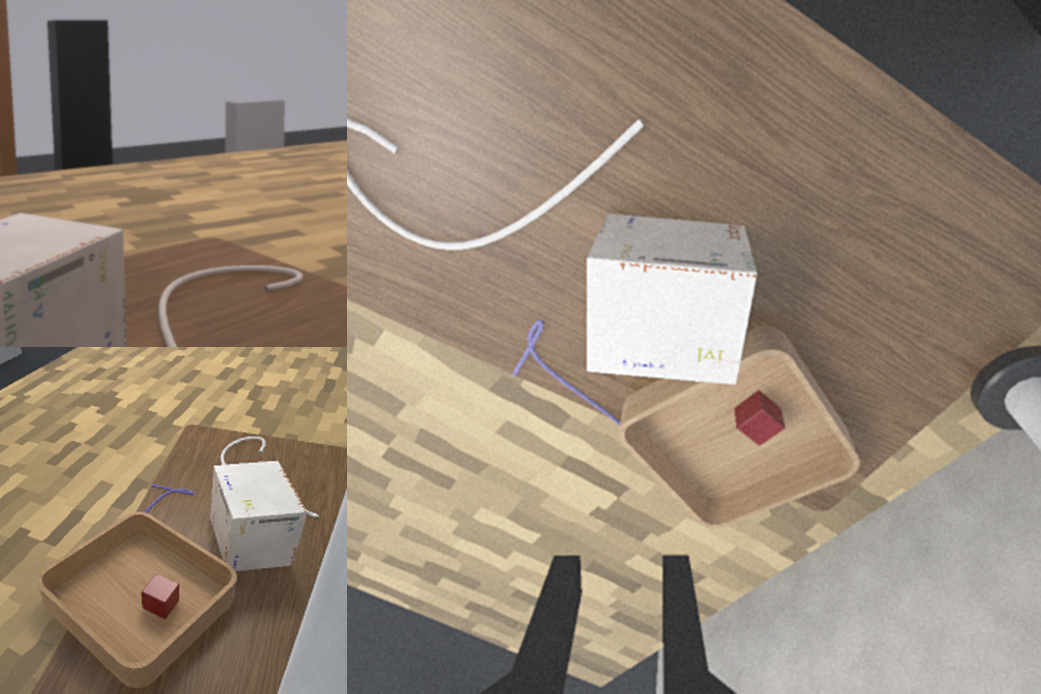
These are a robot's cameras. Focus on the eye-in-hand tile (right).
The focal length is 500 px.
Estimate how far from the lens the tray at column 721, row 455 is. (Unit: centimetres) I'd say 56.6 centimetres.
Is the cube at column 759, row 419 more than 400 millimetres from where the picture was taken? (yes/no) Yes.
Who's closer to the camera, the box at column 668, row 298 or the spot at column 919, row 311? It looks like the box at column 668, row 298 is nearer.
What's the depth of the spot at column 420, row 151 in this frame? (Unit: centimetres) Close to 39.1 centimetres.
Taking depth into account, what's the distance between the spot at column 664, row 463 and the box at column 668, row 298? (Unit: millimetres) Just about 257 millimetres.
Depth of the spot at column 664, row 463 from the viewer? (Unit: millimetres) About 553 millimetres from the camera.
